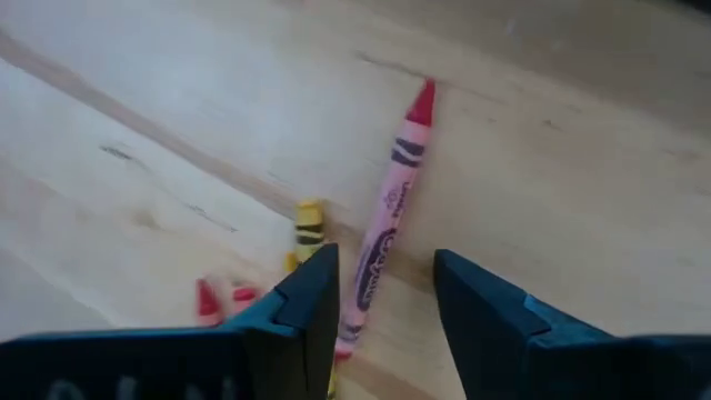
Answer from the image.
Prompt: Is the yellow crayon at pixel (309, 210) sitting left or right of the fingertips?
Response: left

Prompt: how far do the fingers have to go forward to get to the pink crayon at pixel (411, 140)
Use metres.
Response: 0.009

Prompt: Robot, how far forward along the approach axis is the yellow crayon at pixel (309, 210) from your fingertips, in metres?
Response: 0.016

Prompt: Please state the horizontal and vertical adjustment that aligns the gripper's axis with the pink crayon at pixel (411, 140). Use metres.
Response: right 0.004, up 0.035

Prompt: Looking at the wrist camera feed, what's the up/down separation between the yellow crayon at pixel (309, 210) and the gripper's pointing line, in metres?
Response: up 0.010

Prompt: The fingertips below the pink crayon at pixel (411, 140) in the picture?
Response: yes

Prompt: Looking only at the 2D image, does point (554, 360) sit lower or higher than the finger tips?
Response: lower

